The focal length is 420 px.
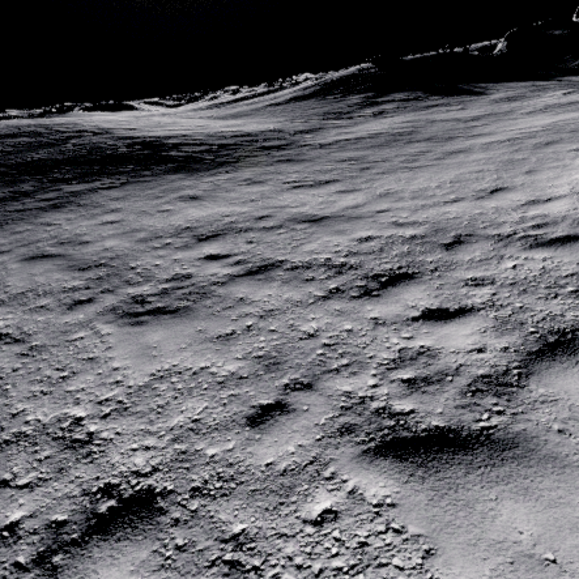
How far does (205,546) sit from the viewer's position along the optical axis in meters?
2.92

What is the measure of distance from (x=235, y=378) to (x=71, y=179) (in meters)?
13.2

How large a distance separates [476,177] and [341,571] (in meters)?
8.80

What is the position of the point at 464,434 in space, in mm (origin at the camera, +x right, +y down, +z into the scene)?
(1306, 1066, 3338)

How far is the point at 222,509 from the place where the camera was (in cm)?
314

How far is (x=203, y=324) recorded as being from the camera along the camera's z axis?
5440 millimetres

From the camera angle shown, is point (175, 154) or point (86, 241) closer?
point (86, 241)

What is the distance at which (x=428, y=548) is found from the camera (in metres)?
2.66

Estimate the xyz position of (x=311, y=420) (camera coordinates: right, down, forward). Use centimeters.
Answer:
(18, 110, 376)

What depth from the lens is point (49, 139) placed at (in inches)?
779

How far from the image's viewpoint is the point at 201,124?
934 inches

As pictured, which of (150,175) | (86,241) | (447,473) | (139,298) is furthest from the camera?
(150,175)

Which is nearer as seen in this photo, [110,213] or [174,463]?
[174,463]

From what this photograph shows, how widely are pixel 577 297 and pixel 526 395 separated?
1.80 m

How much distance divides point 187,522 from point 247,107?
30998 millimetres

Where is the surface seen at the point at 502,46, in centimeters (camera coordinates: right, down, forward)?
(1722, -1983, 3276)

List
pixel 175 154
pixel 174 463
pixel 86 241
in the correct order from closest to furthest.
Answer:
pixel 174 463
pixel 86 241
pixel 175 154

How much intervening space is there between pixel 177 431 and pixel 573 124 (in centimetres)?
1413

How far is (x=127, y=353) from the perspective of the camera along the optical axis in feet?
16.7

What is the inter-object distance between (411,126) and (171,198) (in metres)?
10.8

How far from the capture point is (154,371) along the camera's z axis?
4.68m

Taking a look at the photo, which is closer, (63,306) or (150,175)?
(63,306)

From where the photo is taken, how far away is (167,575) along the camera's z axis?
2.79 meters
